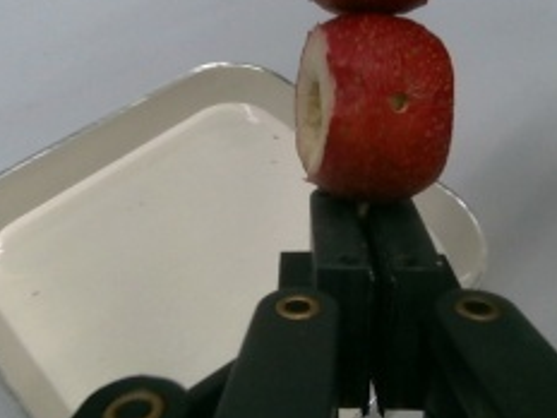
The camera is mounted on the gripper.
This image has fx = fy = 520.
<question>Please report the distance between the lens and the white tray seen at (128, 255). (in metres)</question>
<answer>Roughly 0.194 m</answer>
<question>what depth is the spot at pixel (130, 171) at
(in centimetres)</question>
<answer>Roughly 21.9 cm</answer>
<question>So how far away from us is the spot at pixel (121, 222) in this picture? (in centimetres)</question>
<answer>Roughly 20.3 cm</answer>
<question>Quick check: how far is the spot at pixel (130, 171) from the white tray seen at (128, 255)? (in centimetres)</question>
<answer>Roughly 4.1 cm</answer>
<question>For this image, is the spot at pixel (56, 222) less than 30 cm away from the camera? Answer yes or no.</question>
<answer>Yes</answer>
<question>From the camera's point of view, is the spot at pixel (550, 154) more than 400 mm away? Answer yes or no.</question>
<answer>No</answer>
